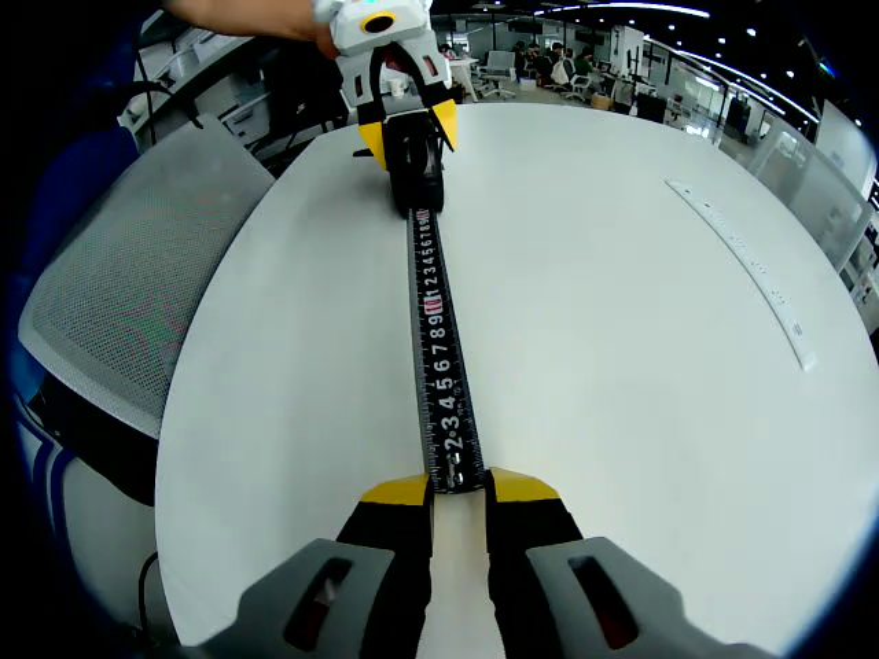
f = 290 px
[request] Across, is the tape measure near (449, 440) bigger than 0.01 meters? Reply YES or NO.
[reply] YES.
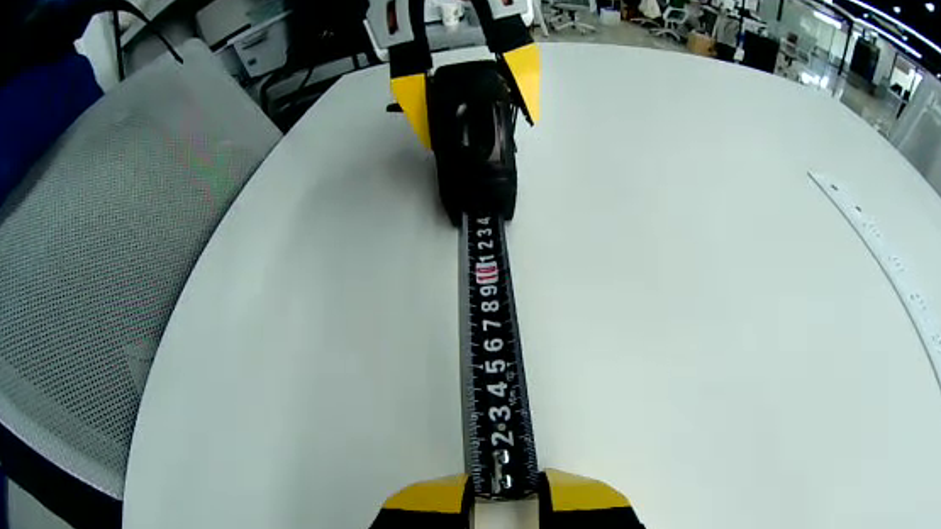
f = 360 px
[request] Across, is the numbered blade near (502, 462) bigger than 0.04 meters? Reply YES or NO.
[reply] NO.
